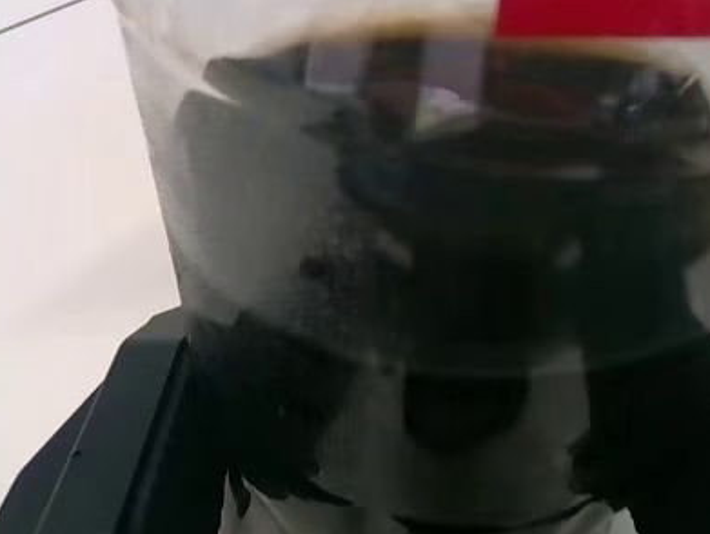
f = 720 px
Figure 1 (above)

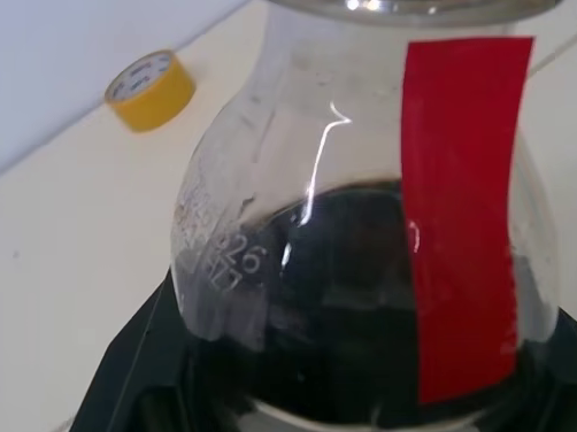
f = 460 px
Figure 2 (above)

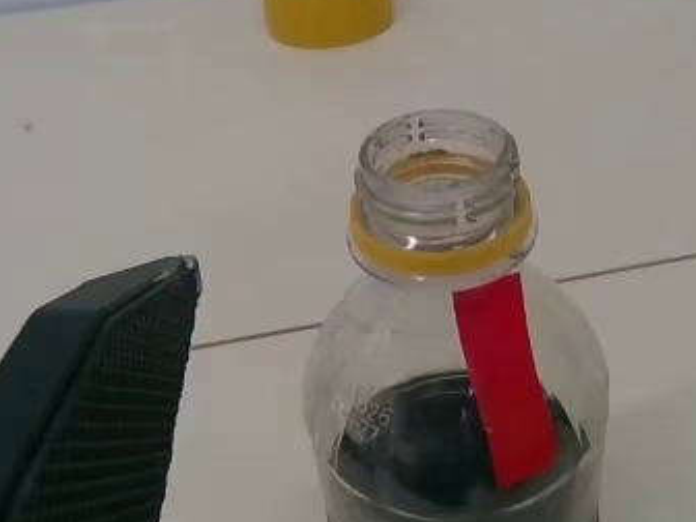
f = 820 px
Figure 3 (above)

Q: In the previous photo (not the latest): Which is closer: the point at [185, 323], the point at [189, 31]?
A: point at [185, 323]
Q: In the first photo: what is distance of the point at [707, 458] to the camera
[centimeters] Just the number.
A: 7.0
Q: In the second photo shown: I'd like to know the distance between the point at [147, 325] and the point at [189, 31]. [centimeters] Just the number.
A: 56.4
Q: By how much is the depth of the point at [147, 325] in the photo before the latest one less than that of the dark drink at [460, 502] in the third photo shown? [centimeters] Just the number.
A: 8.7
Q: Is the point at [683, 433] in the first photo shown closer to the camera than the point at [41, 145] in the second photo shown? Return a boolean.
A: True
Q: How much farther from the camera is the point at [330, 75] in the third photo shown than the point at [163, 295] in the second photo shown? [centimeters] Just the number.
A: 39.9
